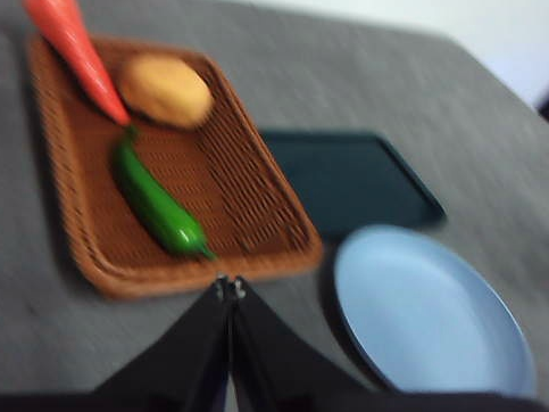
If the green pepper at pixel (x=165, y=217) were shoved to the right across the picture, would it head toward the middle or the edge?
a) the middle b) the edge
a
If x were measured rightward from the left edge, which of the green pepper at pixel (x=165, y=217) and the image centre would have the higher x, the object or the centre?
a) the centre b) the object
a
